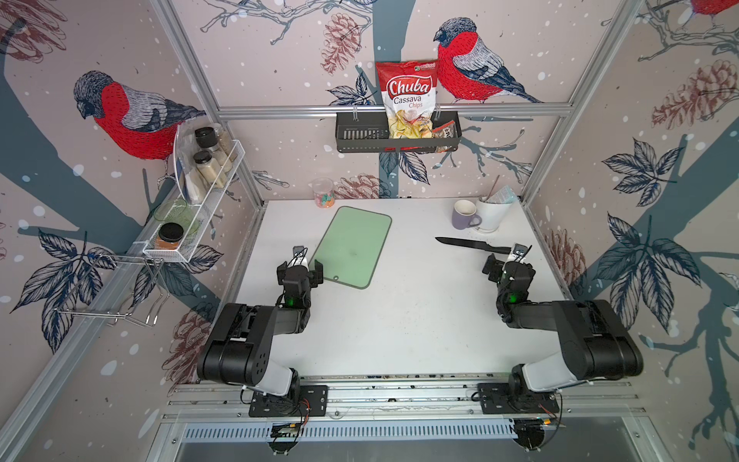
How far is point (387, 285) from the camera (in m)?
0.97
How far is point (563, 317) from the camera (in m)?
0.49
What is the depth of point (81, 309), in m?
0.54
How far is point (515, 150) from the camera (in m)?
1.12
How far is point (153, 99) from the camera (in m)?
0.72
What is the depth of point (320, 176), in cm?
118.4
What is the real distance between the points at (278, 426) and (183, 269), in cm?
50.7
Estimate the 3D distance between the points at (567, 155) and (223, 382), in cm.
119.7
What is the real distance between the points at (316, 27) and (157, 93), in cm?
45.8
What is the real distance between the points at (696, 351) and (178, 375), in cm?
127.0
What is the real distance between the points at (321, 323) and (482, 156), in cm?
88.9
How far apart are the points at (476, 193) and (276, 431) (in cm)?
110.9
